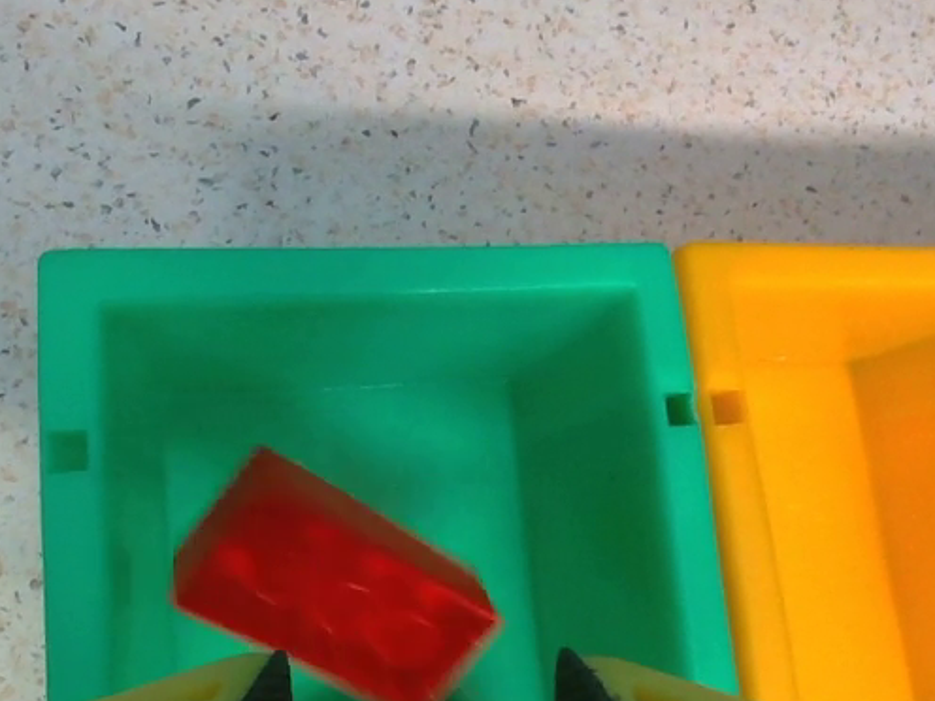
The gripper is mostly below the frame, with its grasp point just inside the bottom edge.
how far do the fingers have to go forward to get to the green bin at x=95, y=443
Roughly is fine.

About 4 centimetres.

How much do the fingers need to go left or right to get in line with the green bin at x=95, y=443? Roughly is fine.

6 centimetres left, approximately.

